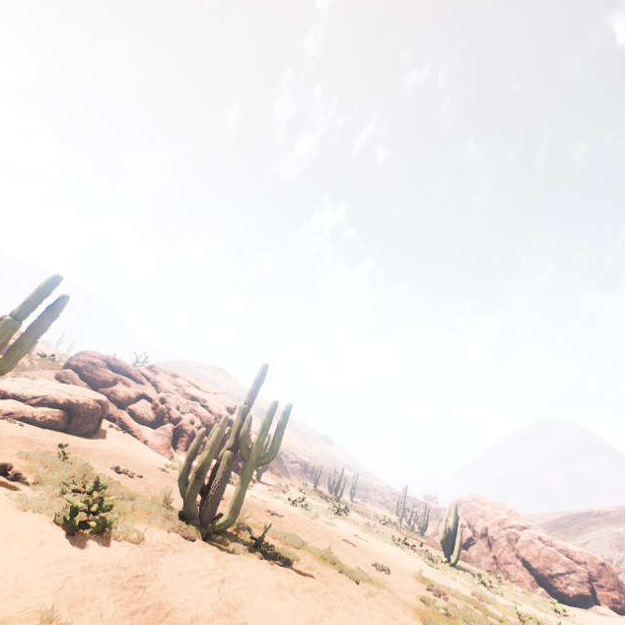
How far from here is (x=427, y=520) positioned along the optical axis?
31.8 m

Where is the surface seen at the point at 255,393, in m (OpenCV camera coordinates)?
(-1.49, 2.18, 8.30)

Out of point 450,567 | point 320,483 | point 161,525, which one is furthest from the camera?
point 320,483

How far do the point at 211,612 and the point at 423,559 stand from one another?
14847 millimetres

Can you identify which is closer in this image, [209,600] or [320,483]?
[209,600]

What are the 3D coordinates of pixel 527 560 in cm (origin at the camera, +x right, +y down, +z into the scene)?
(1399, 1619, 2046)

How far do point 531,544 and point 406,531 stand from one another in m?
12.6

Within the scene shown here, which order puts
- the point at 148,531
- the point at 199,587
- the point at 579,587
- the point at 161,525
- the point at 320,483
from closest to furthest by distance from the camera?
the point at 199,587 → the point at 148,531 → the point at 161,525 → the point at 579,587 → the point at 320,483

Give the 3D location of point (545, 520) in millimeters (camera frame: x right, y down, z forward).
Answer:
(42725, 38281, 57767)

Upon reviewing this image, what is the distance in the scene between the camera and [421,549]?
1555 centimetres

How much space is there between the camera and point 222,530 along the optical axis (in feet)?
22.0

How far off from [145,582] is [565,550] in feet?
90.2

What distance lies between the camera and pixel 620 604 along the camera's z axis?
18355 mm

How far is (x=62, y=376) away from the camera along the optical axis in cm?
1645

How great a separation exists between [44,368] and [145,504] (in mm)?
17333

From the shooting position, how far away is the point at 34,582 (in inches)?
122

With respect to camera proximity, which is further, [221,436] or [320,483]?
[320,483]

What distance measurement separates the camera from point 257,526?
8969mm

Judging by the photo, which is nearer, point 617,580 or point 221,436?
point 221,436

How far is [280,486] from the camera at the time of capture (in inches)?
824

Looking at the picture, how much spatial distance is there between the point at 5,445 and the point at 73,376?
11.3 meters

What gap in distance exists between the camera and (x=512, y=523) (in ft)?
74.4

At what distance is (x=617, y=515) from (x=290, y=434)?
59109 millimetres
